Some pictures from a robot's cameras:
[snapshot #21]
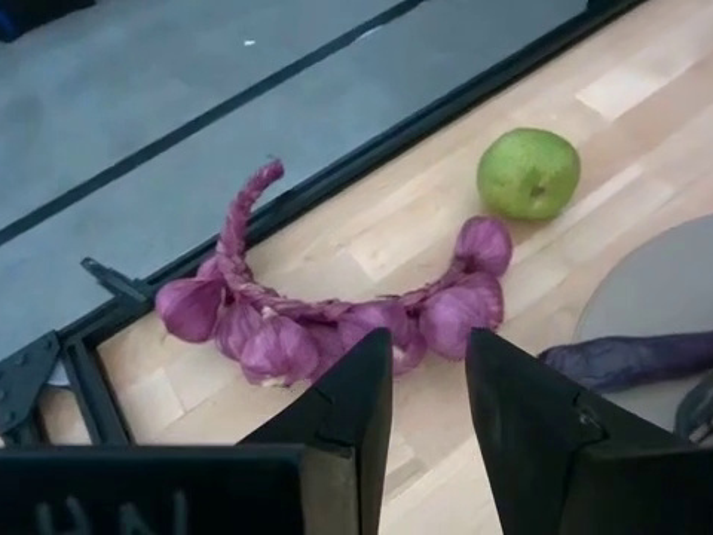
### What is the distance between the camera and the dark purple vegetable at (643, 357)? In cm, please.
31.2 centimetres

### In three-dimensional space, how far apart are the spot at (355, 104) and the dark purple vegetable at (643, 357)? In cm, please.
168.8 centimetres

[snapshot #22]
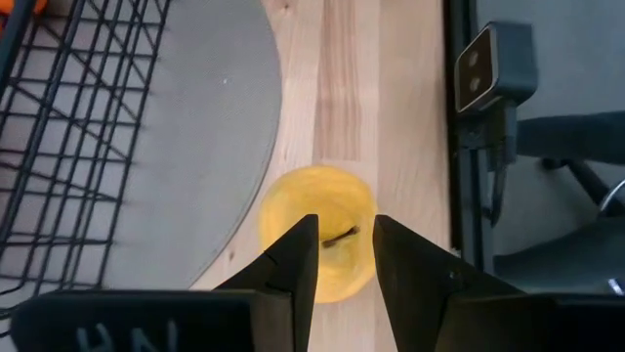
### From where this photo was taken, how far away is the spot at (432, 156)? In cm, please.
22.7 centimetres

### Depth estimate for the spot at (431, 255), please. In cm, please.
7.4 centimetres

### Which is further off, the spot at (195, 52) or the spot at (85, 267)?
the spot at (195, 52)

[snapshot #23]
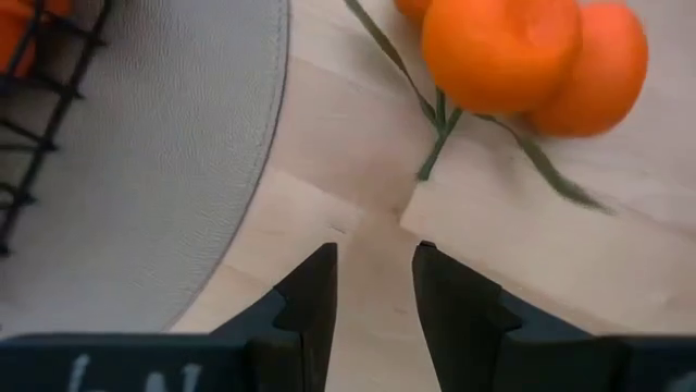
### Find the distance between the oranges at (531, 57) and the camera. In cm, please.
9.1 centimetres

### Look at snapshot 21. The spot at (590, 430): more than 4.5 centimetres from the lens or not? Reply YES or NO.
YES

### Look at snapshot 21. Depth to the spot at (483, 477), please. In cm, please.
32.1 centimetres

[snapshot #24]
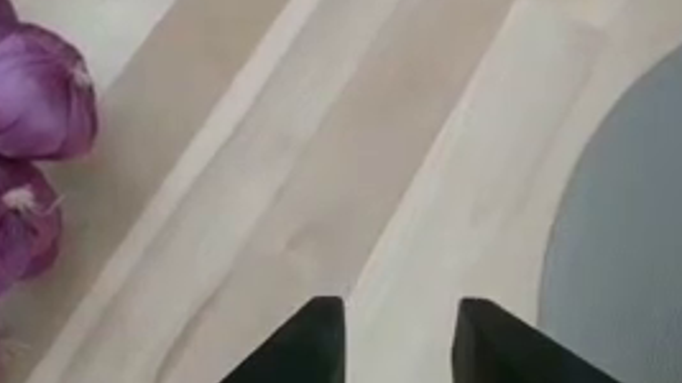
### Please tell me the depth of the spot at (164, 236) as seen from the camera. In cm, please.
35.4 centimetres

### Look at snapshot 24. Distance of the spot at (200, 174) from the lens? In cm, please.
36.5 centimetres

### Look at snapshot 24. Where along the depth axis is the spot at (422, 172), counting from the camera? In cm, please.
36.7 centimetres

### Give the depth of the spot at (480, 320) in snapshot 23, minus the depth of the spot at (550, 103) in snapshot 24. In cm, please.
-31.5 centimetres

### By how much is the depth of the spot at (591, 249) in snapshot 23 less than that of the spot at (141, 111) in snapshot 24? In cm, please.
23.0 centimetres

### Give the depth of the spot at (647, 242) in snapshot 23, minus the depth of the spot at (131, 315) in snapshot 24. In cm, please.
-19.4 centimetres

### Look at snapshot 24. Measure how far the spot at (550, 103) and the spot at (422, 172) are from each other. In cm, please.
6.9 centimetres

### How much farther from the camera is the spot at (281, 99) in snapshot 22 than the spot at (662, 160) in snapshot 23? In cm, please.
9.3 centimetres

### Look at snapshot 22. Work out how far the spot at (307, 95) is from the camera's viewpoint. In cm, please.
23.7 centimetres

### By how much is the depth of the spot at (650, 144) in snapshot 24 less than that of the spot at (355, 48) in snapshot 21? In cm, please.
165.4 centimetres

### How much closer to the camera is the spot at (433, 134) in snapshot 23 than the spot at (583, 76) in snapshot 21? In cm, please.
34.8 centimetres

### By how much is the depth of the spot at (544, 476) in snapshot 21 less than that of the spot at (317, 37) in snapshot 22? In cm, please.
18.3 centimetres

